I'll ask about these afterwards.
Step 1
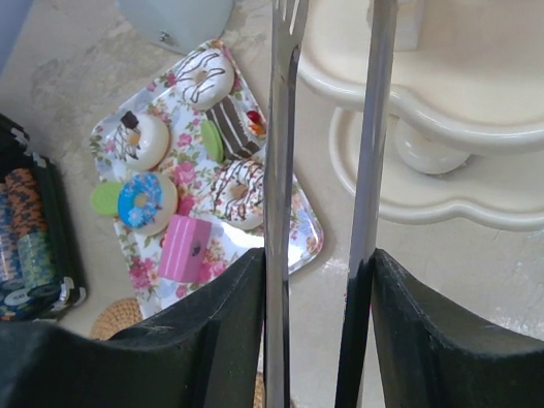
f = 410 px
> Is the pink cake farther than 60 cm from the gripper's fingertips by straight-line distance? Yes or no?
No.
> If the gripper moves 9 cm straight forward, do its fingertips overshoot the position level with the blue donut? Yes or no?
No.
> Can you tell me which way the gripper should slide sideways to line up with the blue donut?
Left.
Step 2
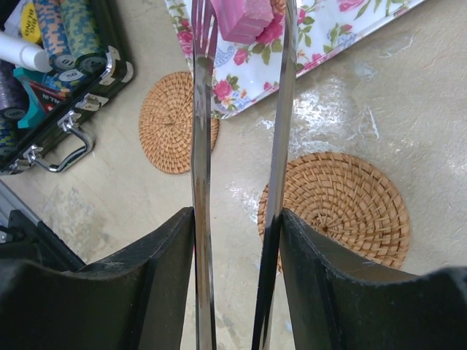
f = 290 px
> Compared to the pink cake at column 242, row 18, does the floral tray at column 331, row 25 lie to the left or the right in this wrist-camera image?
Right.
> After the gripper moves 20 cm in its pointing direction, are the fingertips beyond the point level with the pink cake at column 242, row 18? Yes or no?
Yes.
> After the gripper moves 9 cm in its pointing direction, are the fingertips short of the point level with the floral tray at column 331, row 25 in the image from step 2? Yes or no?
Yes.
